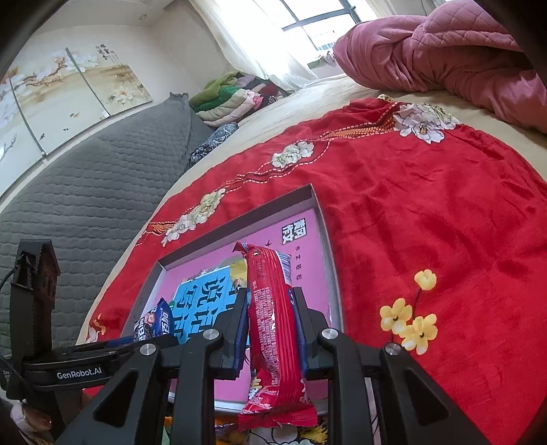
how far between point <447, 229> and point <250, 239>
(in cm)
23.0 cm

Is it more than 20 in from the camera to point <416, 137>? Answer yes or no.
No

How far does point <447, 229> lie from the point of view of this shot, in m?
0.127 m

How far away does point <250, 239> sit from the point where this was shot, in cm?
28.0 cm

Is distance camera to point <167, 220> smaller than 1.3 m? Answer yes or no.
Yes

